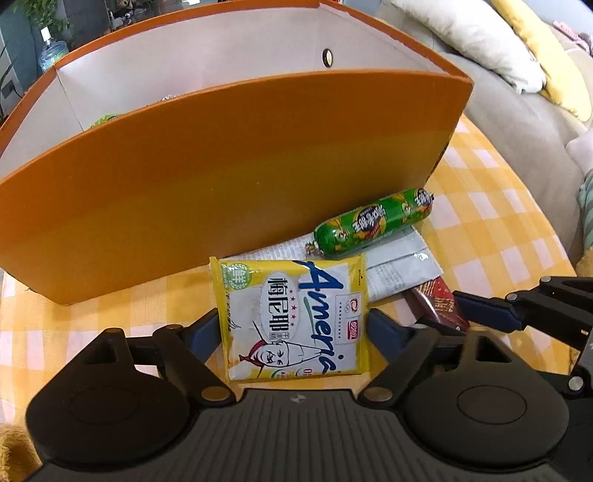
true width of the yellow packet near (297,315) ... 7 centimeters
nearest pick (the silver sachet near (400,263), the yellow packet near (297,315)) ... the yellow packet
